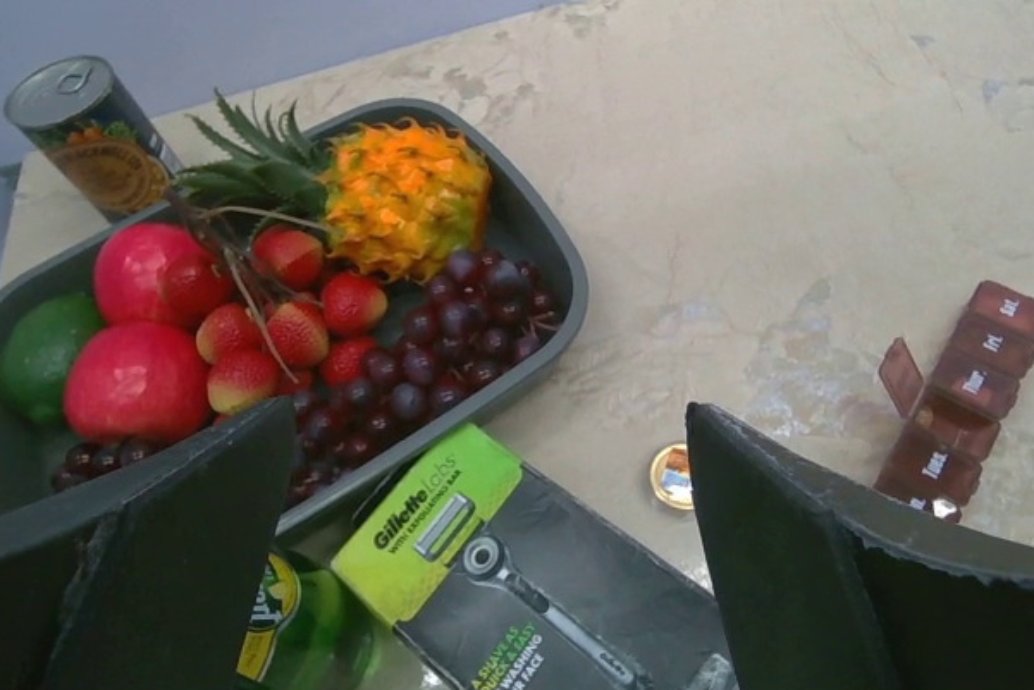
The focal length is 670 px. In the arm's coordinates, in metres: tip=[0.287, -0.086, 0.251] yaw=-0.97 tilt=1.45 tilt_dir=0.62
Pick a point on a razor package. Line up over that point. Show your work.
Razor package: pixel (532, 604)
Spot straight below the gripper: (560, 598)
Error right in the image ≈ -0.013 m
Error up in the image ≈ -0.002 m
Image right, in the arm's axes = (cos(yaw), sin(yaw)) = (cos(-0.97), sin(-0.97)) = (0.565, -0.825)
Image up, in the arm's axes = (-sin(yaw), cos(yaw)) = (0.825, 0.565)
Move = error right · image right + error up · image up = -0.013 · (0.565, -0.825) + (-0.002) · (0.825, 0.565) = (-0.009, 0.010) m
Goal = tip + move = (0.287, -0.086) + (-0.009, 0.010) = (0.278, -0.076) m
Length of the move = √((-0.009)² + 0.010²) = 0.013 m
Lined up already (within 0.02 m)? 0.013 < 0.02, so yes
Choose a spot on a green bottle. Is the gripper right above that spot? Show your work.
Green bottle: pixel (305, 656)
Spot straight below the gripper: (560, 598)
Error right in the image ≈ -0.103 m
Error up in the image ≈ -0.025 m
Image right, in the arm's axes = (cos(yaw), sin(yaw)) = (cos(-0.97), sin(-0.97)) = (0.565, -0.825)
Image up, in the arm's axes = (-sin(yaw), cos(yaw)) = (0.825, 0.565)
Move = error right · image right + error up · image up = -0.103 · (0.565, -0.825) + (-0.025) · (0.825, 0.565) = (-0.079, 0.071) m
Goal = tip + move = (0.287, -0.086) + (-0.079, 0.071) = (0.208, -0.015) m
Length of the move = √((-0.079)² + 0.071²) = 0.106 m
Lined up (within 0.02 m)? 0.106 ≥ 0.02, so no
